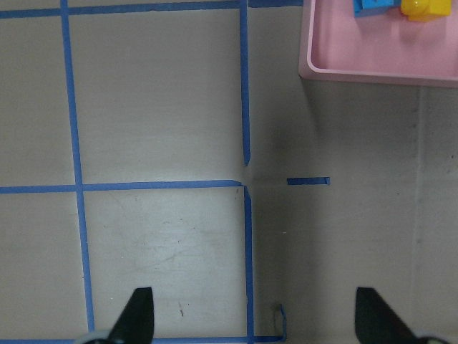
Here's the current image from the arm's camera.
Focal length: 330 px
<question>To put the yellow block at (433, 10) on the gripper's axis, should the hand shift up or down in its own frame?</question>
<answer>Shift up.</answer>
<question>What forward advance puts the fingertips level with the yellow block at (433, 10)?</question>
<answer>About 27.0 centimetres, forward only.</answer>
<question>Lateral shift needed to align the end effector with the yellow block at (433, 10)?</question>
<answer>It comes to 23.1 centimetres right.</answer>
